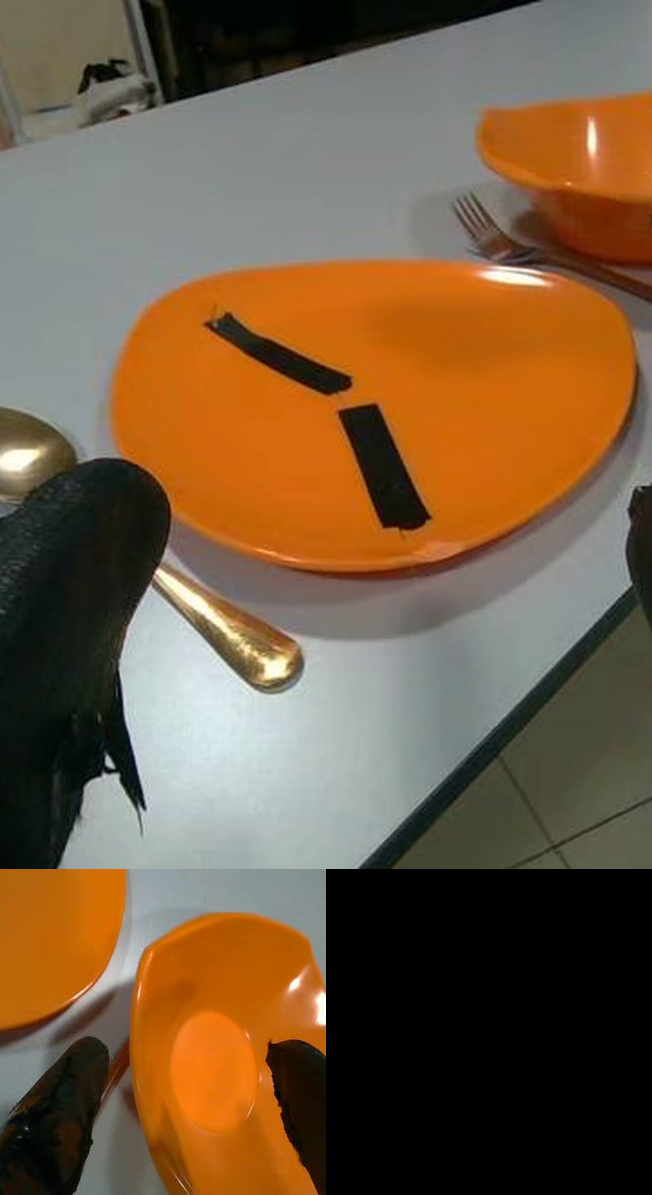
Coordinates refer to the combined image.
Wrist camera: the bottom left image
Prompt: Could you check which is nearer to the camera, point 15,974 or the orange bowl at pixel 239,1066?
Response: point 15,974

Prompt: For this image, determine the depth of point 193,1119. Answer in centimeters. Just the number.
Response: 17.6

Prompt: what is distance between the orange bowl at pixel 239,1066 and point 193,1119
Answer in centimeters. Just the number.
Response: 5.5

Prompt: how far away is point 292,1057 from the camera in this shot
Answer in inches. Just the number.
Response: 3.4

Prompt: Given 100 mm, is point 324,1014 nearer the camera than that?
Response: nope

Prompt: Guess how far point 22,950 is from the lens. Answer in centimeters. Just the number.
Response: 13.0

